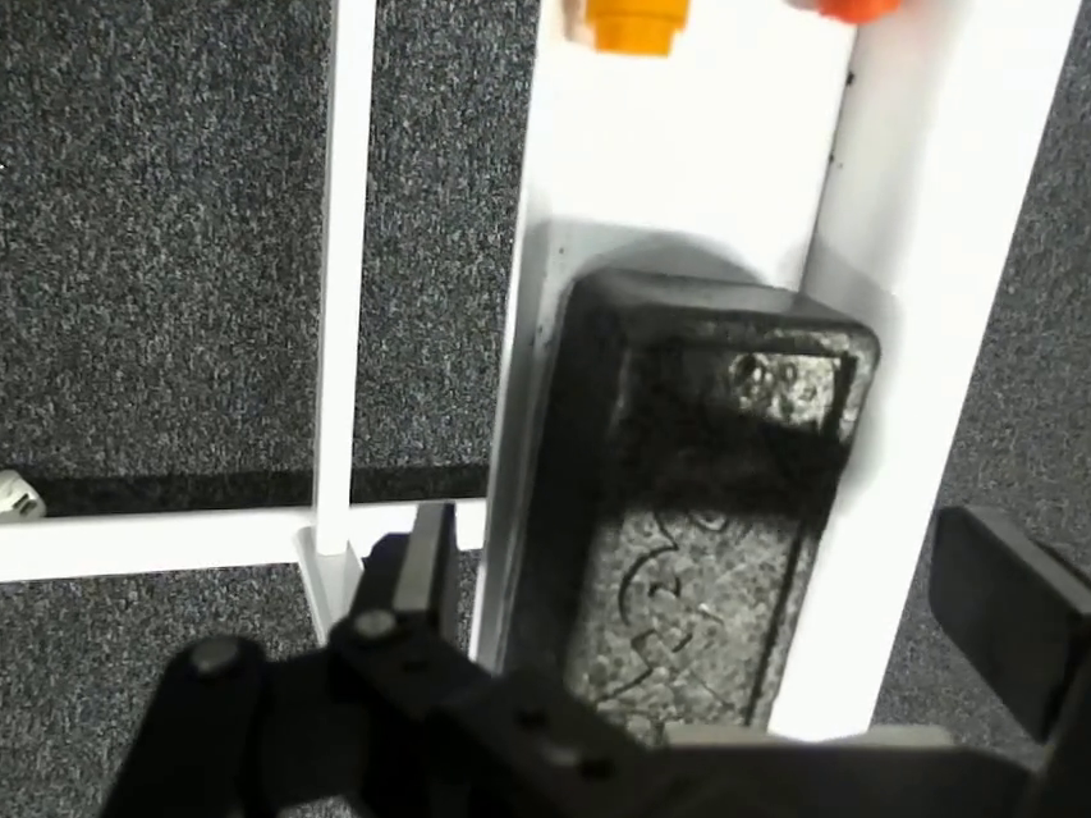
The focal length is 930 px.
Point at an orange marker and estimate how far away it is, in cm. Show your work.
Pixel: (649, 16)
Edges: (585, 11), (687, 11)
Apparent size = 687 - 585 = 102 px
Real size: about 1.7 cm
Depth = focal length * real size / apparent size = 930 * 1.7 / 102 = 15.5 cm
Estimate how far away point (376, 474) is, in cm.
94.1
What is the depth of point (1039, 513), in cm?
137.2
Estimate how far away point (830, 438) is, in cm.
15.9
